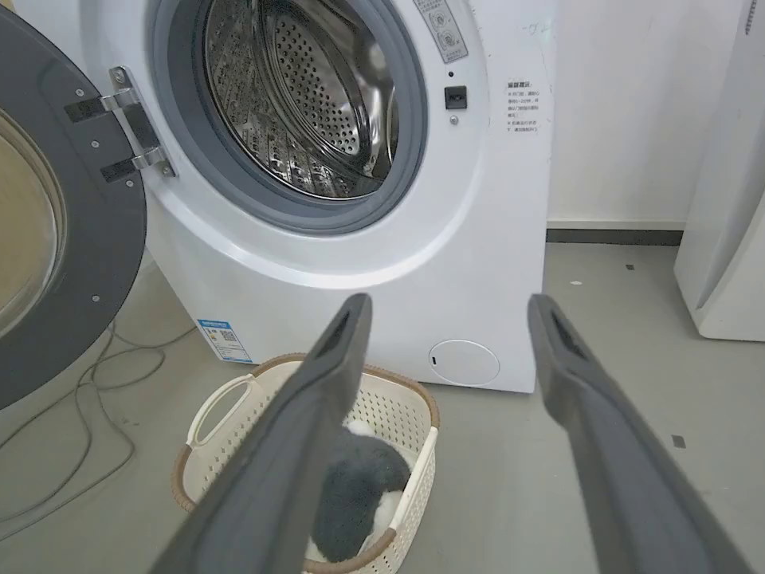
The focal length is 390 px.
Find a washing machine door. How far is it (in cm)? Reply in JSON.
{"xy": [110, 240], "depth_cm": 47.8}
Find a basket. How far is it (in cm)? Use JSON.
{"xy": [404, 415], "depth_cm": 54.9}
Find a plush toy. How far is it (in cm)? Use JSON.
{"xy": [364, 487], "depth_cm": 44.2}
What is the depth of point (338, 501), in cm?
43.4
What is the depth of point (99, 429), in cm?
70.4
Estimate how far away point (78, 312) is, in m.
0.471
